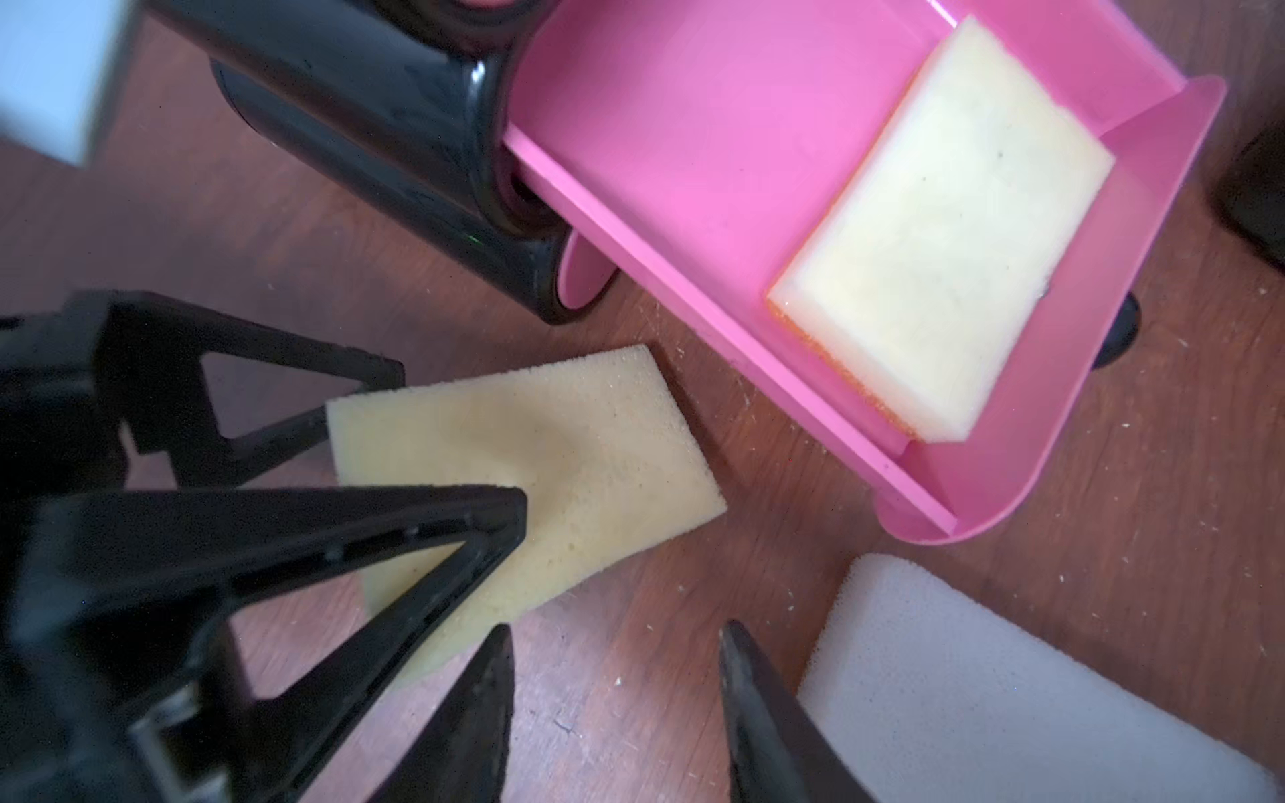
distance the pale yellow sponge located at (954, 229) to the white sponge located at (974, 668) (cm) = 13
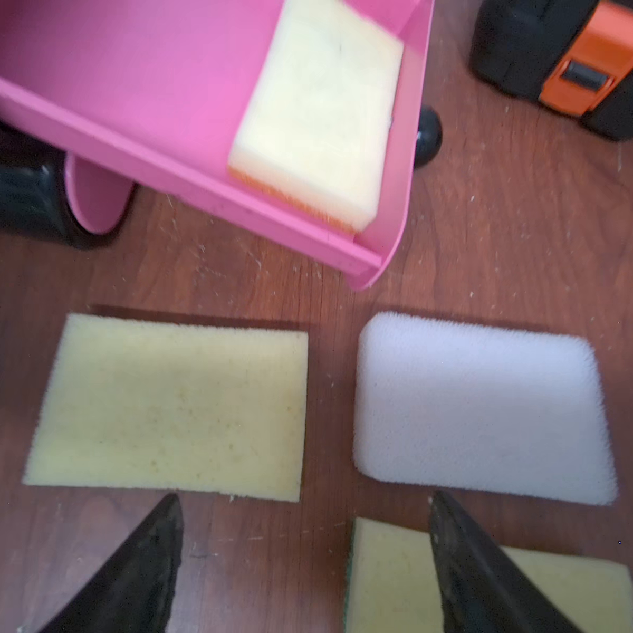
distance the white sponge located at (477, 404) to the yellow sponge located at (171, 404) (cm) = 15
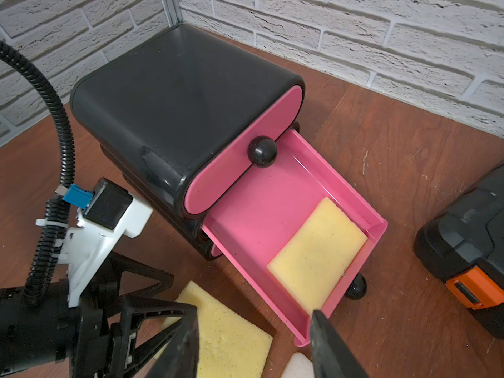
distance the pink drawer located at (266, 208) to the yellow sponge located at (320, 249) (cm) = 8
